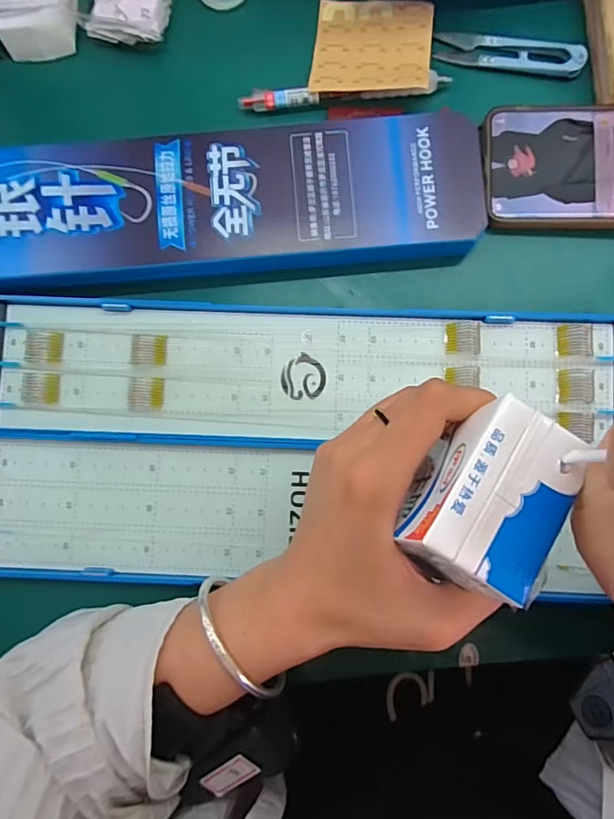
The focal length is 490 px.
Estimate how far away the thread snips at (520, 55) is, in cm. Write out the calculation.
Edge pixels: (435, 42), (588, 59)
Physical span ≈ 10.4 cm
Apparent span = √((588 - 435)² + (59 - 42)²) = 154 px
Distance = focal length · physical span / apparent span = 490 · 10.4 / 154 = 33.1 cm
